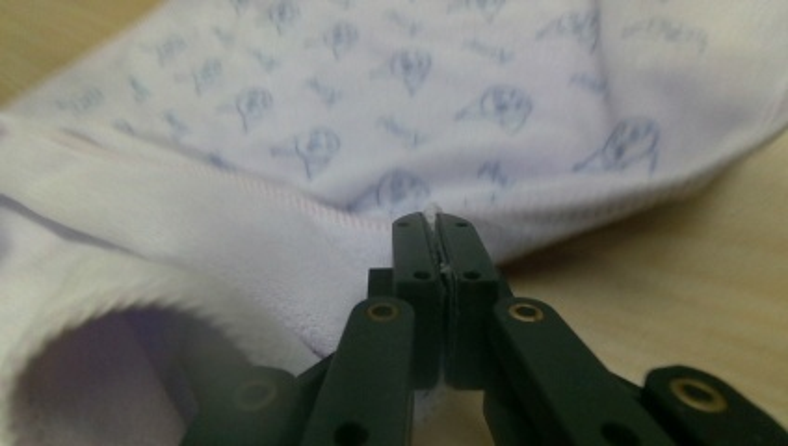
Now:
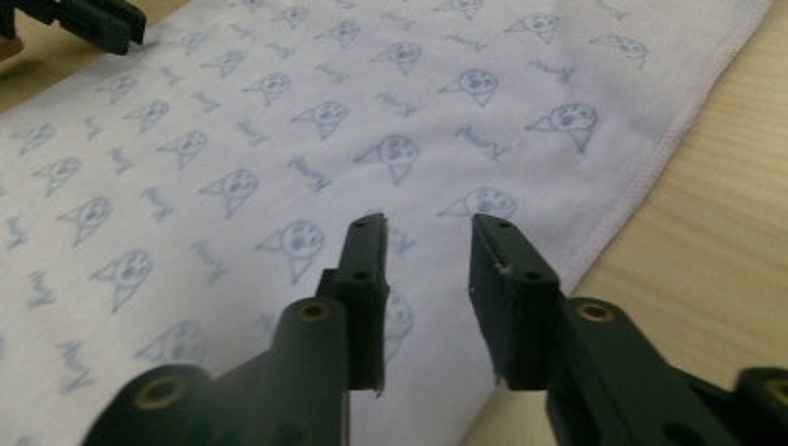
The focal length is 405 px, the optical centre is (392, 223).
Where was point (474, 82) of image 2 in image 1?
moved
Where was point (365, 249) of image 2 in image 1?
on the gripper
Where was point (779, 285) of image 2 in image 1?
out of view
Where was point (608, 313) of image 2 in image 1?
on the gripper
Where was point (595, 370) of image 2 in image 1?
on the gripper
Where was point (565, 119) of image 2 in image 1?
moved
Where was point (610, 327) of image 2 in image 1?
on the gripper
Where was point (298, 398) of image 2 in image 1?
on the gripper
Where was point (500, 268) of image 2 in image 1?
on the gripper
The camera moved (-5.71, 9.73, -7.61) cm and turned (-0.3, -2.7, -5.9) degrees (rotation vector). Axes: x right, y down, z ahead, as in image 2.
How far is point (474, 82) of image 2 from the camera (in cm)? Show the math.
Same point in image 1: it moved, so can't triangulate
Estimated depth ≈ 21.0 cm
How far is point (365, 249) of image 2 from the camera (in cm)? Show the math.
Same point in image 1: it moves with the camera, so can't triangulate
Estimated depth ≈ 8.8 cm
